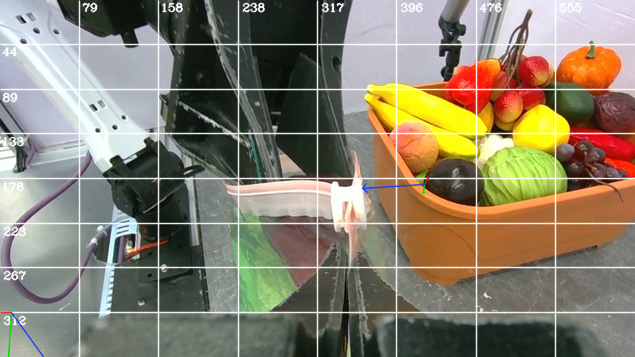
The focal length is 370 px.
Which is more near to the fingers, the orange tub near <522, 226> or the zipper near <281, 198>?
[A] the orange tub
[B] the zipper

B

